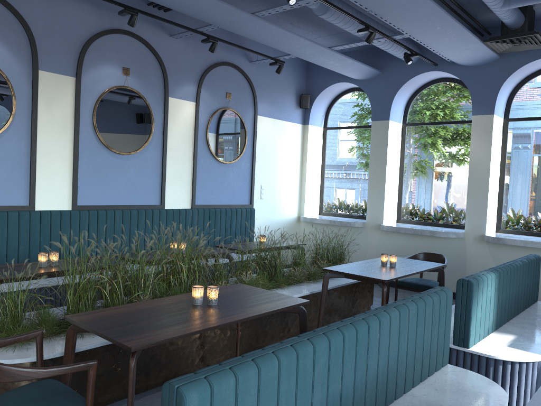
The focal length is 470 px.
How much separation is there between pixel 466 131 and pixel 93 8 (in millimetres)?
5543

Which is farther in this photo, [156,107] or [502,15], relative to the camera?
[156,107]

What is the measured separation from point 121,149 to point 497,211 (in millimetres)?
5411

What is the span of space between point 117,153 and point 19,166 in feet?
3.85

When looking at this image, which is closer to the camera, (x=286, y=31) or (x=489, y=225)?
(x=286, y=31)

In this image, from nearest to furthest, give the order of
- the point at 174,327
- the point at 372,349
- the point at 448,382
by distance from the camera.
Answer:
the point at 372,349 < the point at 174,327 < the point at 448,382

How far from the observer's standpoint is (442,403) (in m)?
2.49

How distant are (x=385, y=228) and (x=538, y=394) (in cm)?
544

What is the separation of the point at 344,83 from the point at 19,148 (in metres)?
5.34

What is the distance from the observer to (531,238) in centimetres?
636

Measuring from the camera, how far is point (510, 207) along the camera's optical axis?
686 centimetres

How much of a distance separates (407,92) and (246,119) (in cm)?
267

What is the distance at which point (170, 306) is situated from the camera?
3000 millimetres

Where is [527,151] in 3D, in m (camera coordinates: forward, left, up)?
(6.71, -3.68, 0.74)

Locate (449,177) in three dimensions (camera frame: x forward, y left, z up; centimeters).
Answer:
(744, -284, 41)

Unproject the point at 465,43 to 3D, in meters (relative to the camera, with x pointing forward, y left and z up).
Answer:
(5.77, -2.41, 1.96)

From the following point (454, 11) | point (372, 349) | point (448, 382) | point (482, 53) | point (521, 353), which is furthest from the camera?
point (482, 53)

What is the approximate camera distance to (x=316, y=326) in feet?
16.7

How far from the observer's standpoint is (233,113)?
7.32 m

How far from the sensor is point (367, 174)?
8401 millimetres

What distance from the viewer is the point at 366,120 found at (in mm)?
8408

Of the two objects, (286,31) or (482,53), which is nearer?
(286,31)

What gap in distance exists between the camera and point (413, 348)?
2.61 meters
